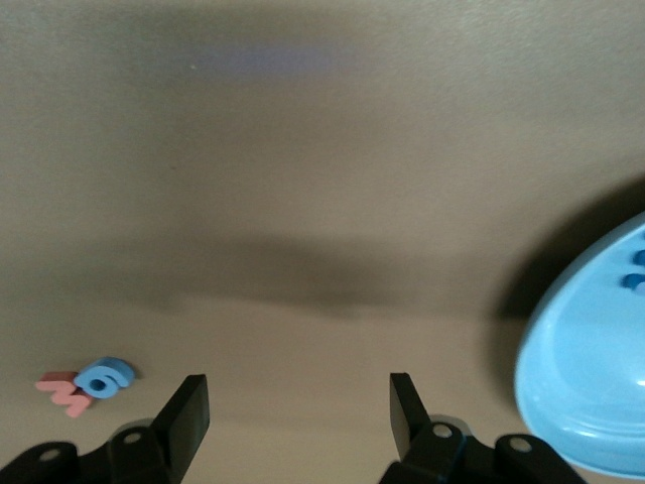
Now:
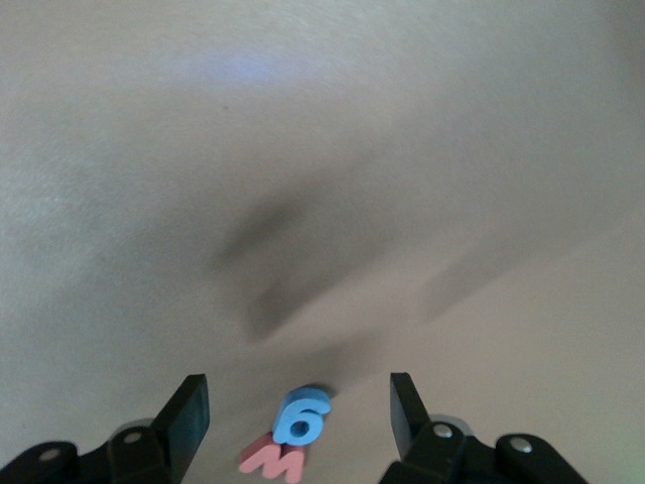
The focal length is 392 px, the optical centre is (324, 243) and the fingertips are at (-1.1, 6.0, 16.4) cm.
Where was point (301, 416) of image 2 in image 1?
[103, 378]
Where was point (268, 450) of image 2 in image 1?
[65, 384]
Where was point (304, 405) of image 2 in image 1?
[109, 372]
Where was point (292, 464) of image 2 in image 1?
[78, 403]
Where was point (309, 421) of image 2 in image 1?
[107, 385]
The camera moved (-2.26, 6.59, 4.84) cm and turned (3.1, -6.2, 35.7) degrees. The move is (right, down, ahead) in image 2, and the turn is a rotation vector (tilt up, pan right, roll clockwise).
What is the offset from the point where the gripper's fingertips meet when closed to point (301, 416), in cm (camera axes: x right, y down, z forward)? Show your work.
Match in image 1: (103, 378)
Lens distortion: small
Corrected for the turn = (103, 378) rotated by (-3.1, 6.2, -35.7) degrees = (271, 486)
Disparity in y = 486 - 416 = 70 px
Pixels from centre = 486 - 243 = 243 px
Depth = (focal length × move down - pixels from centre × move ahead) / disparity = (392 × 6.59 - 243 × 4.84) / 70 = (2583.28 - 1176.12) / 70 = 1407.16 / 70 = 20.1 cm
Right of the camera = (x - centre x) × depth / focal length = (301 - 324) × 20.1 / 392 = -1.2 cm
Down from the camera = (y - centre y) × depth / focal length = (416 - 243) × 20.1 / 392 = 8.9 cm
Offset = (right, down, depth) - fingertips = (-1.2, 8.9, 20.1) - (-1.1, 6.0, 16.4) = (-0.1, 2.9, 3.7) cm
Between the fingers? no
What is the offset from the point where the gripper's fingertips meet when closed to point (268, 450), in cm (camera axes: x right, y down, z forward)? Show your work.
Match in image 1: (65, 384)
Lens distortion: small
Corrected for the turn = (65, 384) rotated by (-3.1, 6.2, -35.7) degrees = (244, 511)
Disparity in y = 511 - 450 = 61 px
Pixels from centre = 511 - 243 = 268 px
Depth = (focal length × move down - pixels from centre × move ahead) / disparity = (392 × 6.59 - 268 × 4.84) / 61 = (2583.28 - 1297.12) / 61 = 1286.16 / 61 = 21.1 cm
Right of the camera = (x - centre x) × depth / focal length = (268 - 324) × 21.1 / 392 = -3.0 cm
Down from the camera = (y - centre y) × depth / focal length = (450 - 243) × 21.1 / 392 = 11.1 cm
Offset = (right, down, depth) - fingertips = (-3.0, 11.1, 21.1) - (-1.1, 6.0, 16.4) = (-1.9, 5.1, 4.7) cm
Between the fingers? no
